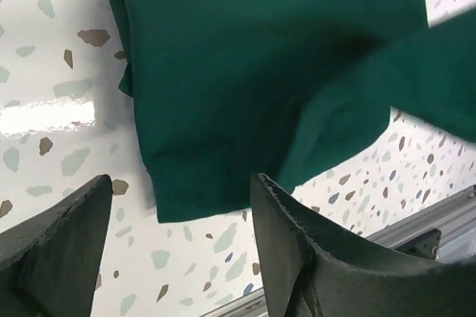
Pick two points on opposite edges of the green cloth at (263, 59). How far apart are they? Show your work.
Physical span: about 21.6 cm
Edges: (122, 80), (461, 30)
Span in the image = sqrt((461 - 122)^2 + (80 - 30)^2) = 343 px
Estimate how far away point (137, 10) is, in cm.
21.0
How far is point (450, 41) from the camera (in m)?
0.233
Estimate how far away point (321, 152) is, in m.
0.329
